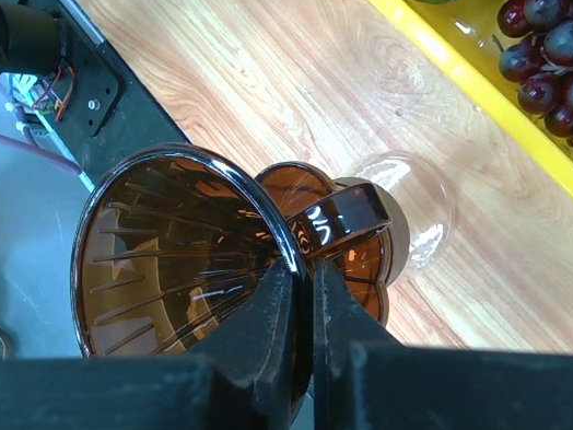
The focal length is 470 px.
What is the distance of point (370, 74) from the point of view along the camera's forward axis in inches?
12.68

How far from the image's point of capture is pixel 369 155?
33.3 cm

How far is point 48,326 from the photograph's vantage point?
0.574m

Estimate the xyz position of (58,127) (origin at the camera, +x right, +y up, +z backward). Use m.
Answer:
(-0.238, 0.092, -0.496)

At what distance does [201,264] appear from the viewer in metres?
0.196

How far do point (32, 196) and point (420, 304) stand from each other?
453mm

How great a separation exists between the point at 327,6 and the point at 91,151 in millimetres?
282

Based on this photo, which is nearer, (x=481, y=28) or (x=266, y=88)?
(x=481, y=28)

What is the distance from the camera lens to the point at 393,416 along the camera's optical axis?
31 millimetres

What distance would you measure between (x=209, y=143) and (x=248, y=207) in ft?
0.792

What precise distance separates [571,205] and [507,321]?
0.085m

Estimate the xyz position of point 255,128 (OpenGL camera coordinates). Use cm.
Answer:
(-2.5, 6.9, -37.8)

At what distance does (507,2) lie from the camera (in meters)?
0.235

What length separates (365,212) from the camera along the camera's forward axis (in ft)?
0.450

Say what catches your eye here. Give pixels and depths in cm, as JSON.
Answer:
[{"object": "dripper", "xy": [160, 248], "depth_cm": 19.0}]

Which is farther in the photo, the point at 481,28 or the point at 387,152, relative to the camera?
the point at 387,152

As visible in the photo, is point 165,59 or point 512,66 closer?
point 512,66

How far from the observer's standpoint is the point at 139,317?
188 mm
